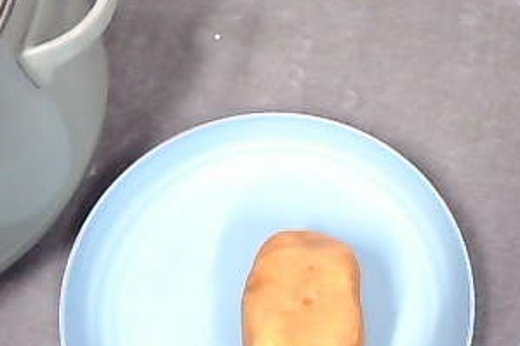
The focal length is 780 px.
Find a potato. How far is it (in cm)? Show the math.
Pixel: (301, 329)
Edges: (242, 331), (364, 331)
Size in pixels = 364 − 242 = 122 px
True size ≈ 5.3 cm
Depth = focal length × true size ÷ size in pixels = 780 × 5.3 ÷ 122 = 33.9 cm
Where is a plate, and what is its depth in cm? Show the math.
Pixel: (152, 313)
Edges: (60, 312), (473, 312)
Size in pixels = 473 − 60 = 413 px
True size ≈ 19.9 cm
Depth = focal length × true size ÷ size in pixels = 780 × 19.9 ÷ 413 = 37.6 cm
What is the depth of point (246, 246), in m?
0.409
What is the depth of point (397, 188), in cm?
39.9
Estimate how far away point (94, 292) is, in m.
0.401
